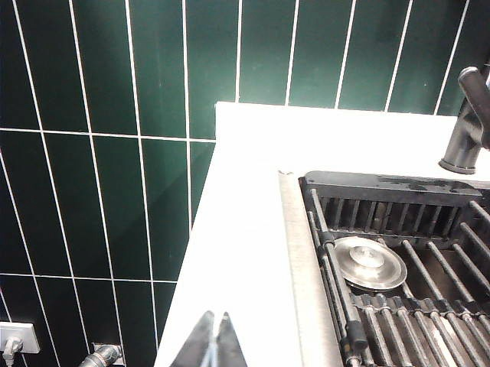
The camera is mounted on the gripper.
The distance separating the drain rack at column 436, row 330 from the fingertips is 310 mm.
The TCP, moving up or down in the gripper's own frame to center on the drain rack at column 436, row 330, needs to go 198 mm down.
